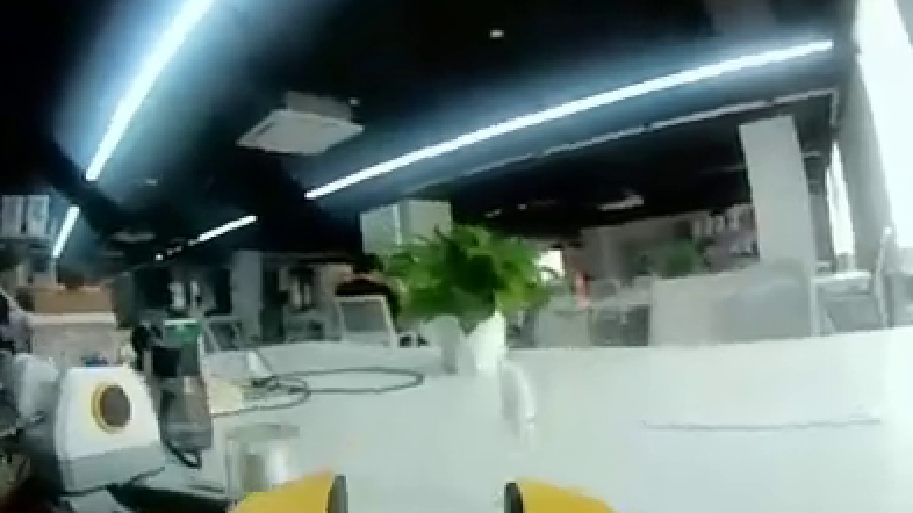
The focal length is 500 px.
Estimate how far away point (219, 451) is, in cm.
51.3
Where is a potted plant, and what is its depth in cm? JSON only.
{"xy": [463, 277], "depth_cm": 97.8}
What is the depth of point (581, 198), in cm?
551.3
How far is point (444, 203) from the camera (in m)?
5.81
